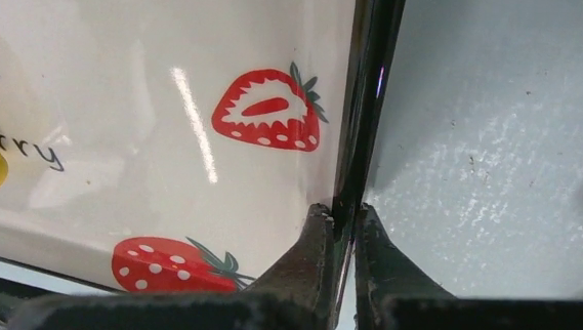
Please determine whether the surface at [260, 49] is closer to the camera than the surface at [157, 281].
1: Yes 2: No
1
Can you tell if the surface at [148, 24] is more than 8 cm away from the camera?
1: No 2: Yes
2
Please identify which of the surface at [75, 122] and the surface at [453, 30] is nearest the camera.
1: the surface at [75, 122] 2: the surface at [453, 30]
2
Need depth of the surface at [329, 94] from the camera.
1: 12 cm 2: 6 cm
1
